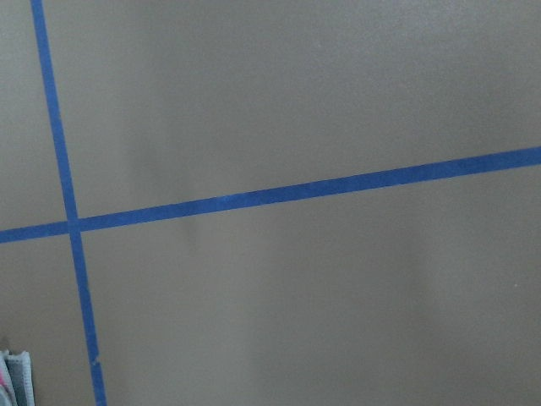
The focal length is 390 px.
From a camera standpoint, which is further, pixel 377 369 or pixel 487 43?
pixel 377 369

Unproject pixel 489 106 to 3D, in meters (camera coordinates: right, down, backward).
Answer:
(0.131, -0.057, -0.232)

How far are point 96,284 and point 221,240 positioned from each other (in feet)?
0.340

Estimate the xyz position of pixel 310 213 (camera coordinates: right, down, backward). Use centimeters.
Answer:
(2.7, 0.7, -25.8)

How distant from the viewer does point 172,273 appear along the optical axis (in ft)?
0.916

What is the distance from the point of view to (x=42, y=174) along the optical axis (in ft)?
0.984

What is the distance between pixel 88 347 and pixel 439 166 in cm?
27.9

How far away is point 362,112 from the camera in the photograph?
0.249 metres

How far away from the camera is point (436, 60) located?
238 mm

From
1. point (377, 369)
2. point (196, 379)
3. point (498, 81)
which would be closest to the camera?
point (498, 81)

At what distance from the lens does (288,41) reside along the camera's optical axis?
256 mm

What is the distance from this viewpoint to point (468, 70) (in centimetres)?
23.4

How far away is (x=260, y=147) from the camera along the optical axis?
26.3 cm

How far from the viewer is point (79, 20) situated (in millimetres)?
287

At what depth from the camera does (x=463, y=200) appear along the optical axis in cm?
23.8

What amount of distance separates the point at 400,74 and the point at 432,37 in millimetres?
28

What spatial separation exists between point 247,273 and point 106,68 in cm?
18.0

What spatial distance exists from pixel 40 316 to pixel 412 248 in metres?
0.279

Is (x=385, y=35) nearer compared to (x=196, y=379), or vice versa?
(x=385, y=35)

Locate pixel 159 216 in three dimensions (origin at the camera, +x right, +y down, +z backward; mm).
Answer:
(-79, 10, -280)

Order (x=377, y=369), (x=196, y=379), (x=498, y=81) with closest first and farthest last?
(x=498, y=81), (x=377, y=369), (x=196, y=379)

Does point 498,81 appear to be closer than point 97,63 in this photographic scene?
Yes

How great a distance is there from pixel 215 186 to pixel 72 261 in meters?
0.127
